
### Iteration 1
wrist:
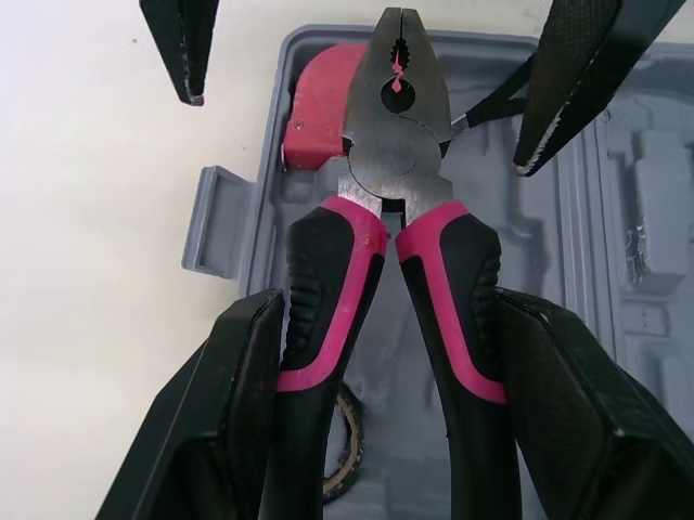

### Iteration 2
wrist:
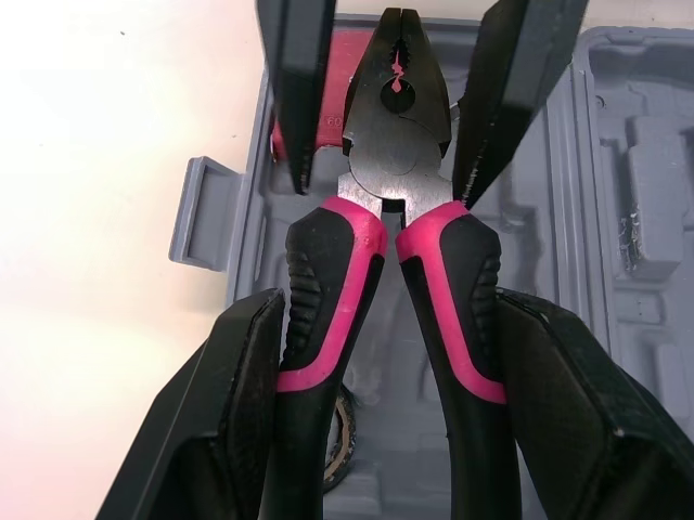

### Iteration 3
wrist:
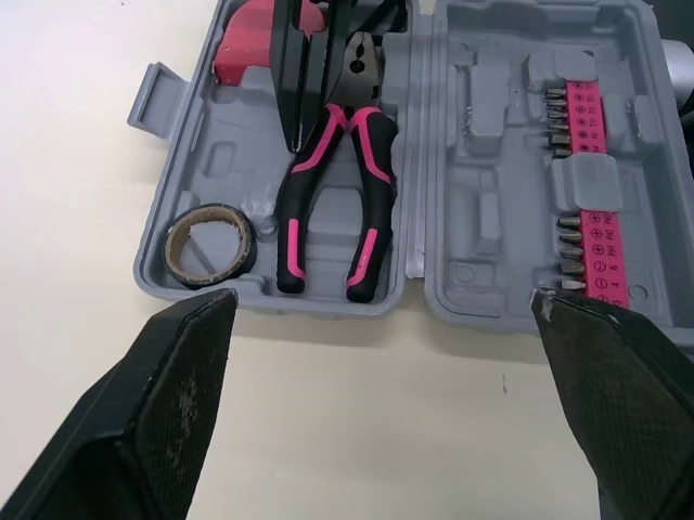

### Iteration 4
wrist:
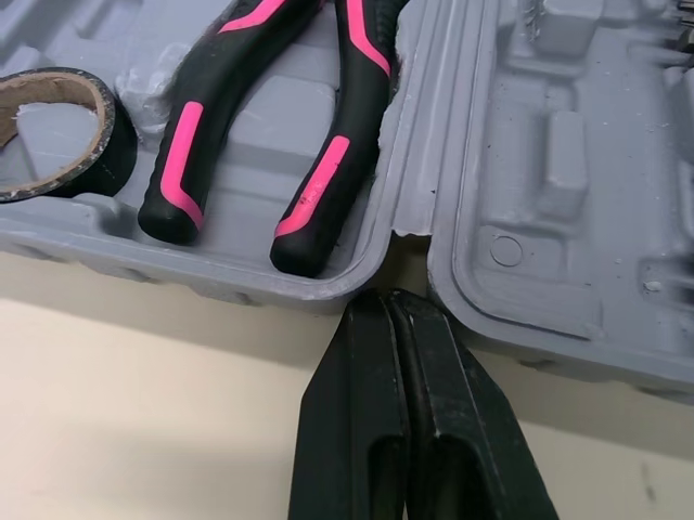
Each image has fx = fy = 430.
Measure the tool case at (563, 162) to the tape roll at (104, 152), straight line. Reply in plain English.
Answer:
~109 mm
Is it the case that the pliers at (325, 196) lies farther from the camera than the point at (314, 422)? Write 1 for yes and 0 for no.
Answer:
1
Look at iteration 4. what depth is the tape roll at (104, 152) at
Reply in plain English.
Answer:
Its depth is about 99 mm.
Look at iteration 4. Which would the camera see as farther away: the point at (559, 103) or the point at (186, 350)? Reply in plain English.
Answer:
My answer is the point at (559, 103).
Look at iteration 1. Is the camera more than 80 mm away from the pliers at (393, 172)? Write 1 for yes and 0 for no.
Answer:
1
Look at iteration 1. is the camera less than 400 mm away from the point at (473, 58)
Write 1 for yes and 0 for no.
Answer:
1
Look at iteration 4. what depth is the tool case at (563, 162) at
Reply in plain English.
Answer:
Around 101 mm.
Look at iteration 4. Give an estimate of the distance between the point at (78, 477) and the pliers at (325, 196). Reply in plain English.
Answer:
Around 77 mm, point to point.
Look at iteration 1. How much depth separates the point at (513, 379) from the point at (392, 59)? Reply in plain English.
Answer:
Looks like 35 mm.
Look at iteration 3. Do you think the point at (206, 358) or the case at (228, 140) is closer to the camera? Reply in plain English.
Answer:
The point at (206, 358) is closest.
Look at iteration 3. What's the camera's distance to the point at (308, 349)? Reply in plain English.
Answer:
The depth is 189 mm.
